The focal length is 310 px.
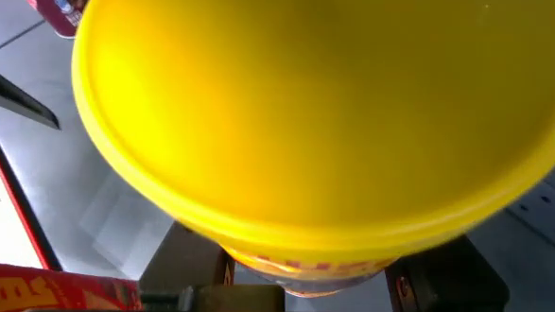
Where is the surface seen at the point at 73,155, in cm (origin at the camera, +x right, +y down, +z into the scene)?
(-19.2, 0.0, 29.0)

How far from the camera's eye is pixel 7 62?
1.177 ft

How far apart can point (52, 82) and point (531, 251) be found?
46.3 centimetres

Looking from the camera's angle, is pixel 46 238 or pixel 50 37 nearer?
pixel 46 238

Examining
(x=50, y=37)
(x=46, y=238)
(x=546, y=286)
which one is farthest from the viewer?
(x=50, y=37)

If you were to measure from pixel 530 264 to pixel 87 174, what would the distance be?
35.5cm

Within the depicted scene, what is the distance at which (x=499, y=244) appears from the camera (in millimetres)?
218

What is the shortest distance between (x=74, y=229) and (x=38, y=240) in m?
0.031

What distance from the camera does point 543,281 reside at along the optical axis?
8.11 inches

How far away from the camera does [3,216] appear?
0.888 feet

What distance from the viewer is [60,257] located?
0.246m

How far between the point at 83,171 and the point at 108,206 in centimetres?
4.7

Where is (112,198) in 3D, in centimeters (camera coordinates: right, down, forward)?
(-14.1, 3.6, 26.6)

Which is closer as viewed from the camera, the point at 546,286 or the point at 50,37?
the point at 546,286

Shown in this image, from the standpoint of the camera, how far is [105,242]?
24.9 centimetres

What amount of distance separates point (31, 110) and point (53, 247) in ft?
0.410

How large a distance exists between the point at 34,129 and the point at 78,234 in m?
0.133

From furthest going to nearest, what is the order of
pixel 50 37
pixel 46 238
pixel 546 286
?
pixel 50 37 > pixel 46 238 > pixel 546 286

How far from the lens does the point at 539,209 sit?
203mm

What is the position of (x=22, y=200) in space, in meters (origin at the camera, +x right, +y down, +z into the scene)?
(-0.226, 0.040, 0.274)

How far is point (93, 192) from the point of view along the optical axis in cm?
27.0

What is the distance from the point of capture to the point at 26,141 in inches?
11.90
